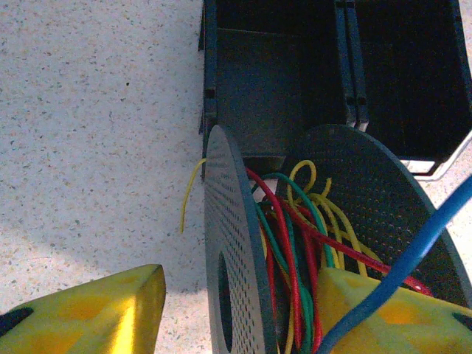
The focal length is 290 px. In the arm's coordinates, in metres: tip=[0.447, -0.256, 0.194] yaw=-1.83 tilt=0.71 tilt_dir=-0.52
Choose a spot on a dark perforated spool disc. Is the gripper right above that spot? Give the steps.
Dark perforated spool disc: at (386, 204)
Where the gripper would land: (239, 282)
Offset right in the picture ≈ 0.066 m
Offset up in the picture ≈ 0.028 m
Picture right, in the arm's axes = (cos(yaw), sin(yaw)) = (cos(-1.83), sin(-1.83)) = (-0.256, -0.967)
Picture up, in the arm's axes = (-sin(yaw), cos(yaw)) = (0.967, -0.256)
Move = offset right × picture right + offset up × picture up = 0.066 × (-0.256, -0.967) + 0.028 × (0.967, -0.256) = (0.010, -0.071) m
Target = tip + move = (0.447, -0.256) + (0.010, -0.071) = (0.457, -0.327) m
Distance to move = √(0.010² + (-0.071)²) = 0.072 m
Lined up (within 0.02 m)? 0.072 ≥ 0.02, so no
